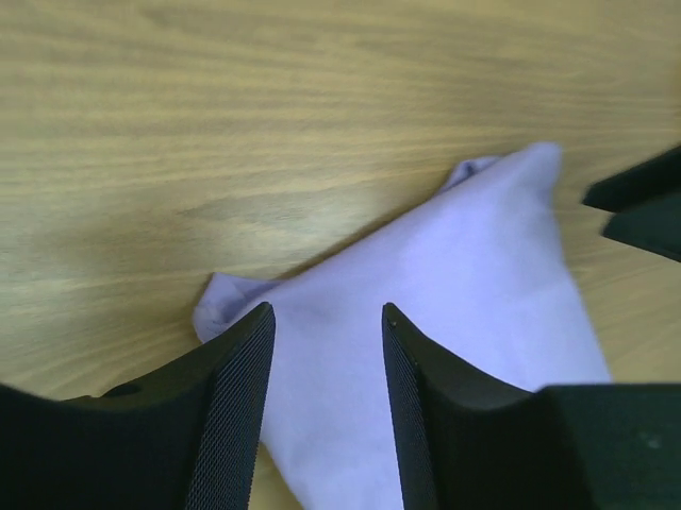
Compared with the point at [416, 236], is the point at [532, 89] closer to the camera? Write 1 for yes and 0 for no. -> 0
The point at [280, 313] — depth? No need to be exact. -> 21 centimeters
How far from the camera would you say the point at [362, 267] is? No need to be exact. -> 23 centimeters
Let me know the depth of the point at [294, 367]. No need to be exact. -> 21 centimeters
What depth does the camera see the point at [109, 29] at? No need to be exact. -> 18 centimeters
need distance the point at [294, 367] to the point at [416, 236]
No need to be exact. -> 10 centimeters
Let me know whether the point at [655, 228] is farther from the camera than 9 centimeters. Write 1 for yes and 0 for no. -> 1
